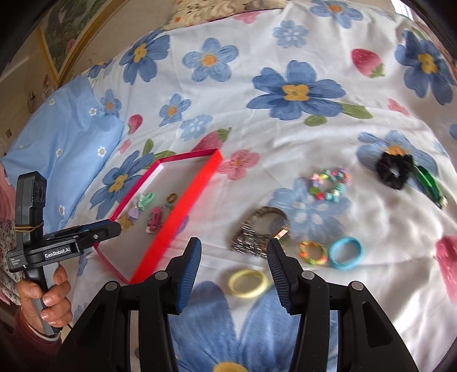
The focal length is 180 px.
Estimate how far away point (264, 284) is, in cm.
15.4
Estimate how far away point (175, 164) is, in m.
0.419
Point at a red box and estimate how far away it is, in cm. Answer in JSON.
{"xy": [183, 208], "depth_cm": 26.6}
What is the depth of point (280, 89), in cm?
43.6
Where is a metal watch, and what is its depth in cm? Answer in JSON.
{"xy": [257, 232], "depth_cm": 21.6}
